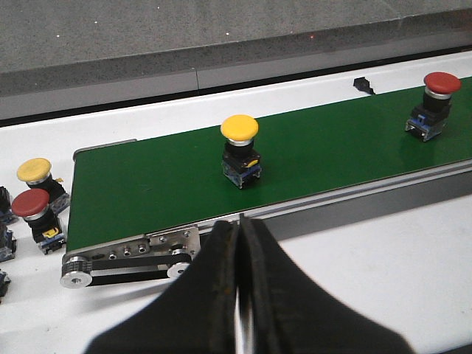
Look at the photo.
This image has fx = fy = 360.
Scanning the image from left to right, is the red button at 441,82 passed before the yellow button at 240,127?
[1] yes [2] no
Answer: 2
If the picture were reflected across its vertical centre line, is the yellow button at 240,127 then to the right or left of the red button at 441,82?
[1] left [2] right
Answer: 2
